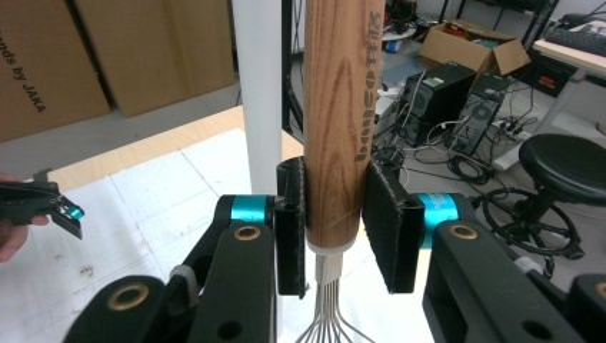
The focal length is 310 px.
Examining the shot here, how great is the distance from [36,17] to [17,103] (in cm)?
42.0

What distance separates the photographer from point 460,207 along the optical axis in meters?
0.083

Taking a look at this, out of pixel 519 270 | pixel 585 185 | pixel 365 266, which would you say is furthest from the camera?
pixel 585 185

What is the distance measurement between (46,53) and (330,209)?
1906 mm

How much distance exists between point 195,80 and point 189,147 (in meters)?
1.454

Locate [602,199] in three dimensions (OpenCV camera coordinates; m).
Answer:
(0.895, 0.081, 0.918)

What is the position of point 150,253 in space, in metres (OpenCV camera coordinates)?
(-0.213, 0.115, 0.436)

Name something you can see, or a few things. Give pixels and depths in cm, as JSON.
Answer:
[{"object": "whisk", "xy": [336, 129], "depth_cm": 9.1}]

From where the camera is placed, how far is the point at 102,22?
1433 millimetres

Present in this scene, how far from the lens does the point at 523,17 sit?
8.720ft

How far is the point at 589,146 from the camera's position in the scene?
1069 millimetres

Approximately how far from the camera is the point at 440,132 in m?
1.755

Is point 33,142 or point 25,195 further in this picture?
point 33,142

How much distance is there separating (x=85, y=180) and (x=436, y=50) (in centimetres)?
272.5

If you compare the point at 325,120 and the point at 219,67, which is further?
the point at 219,67

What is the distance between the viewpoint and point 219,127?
700 millimetres

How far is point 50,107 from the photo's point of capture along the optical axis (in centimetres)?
158.0

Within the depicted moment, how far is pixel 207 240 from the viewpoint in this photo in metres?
0.079
